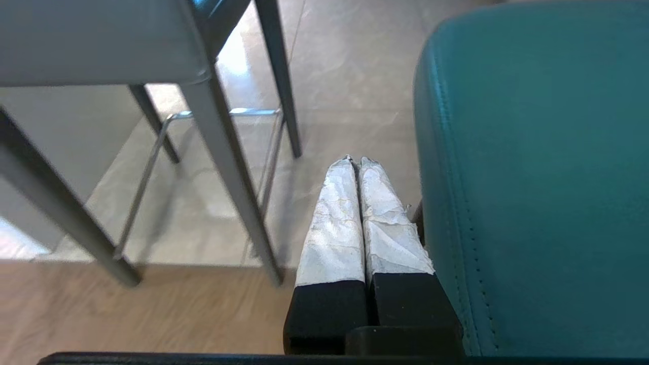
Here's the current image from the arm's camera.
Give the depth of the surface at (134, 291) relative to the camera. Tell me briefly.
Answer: It's about 0.805 meters away.
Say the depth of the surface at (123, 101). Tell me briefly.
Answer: 1.165 meters from the camera.
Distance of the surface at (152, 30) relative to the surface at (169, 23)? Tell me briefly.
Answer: I'd say 0.018 meters.
